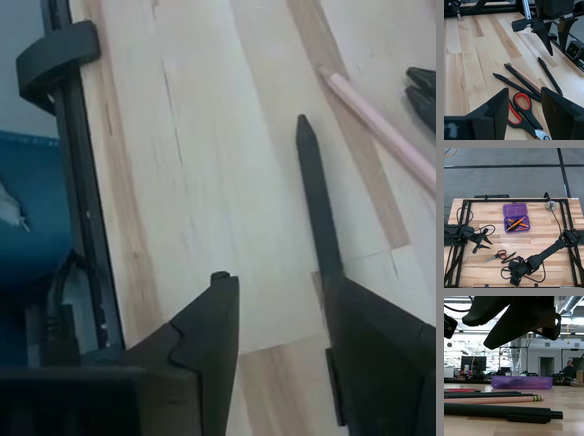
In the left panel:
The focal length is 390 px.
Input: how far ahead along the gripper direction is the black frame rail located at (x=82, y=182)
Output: 0.118 m
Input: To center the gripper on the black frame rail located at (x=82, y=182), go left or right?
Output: left
